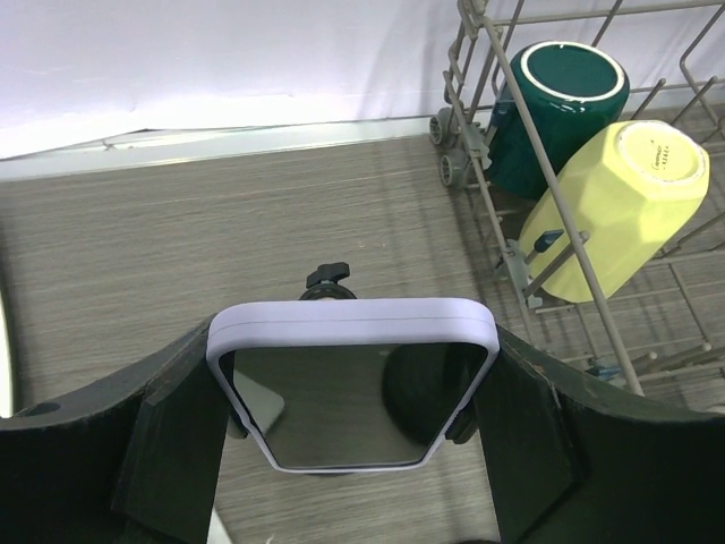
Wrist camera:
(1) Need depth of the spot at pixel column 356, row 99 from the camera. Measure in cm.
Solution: Approximately 44.3 centimeters.
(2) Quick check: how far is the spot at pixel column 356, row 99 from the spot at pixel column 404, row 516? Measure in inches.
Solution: I'd say 14.6 inches.
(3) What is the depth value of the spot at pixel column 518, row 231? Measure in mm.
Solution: The depth is 384 millimeters.
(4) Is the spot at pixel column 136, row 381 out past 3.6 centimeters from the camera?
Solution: Yes.
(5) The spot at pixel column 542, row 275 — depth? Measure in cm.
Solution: The camera is 25.8 centimeters from the spot at pixel column 542, row 275.
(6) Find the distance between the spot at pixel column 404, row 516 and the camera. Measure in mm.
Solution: About 306 millimeters.
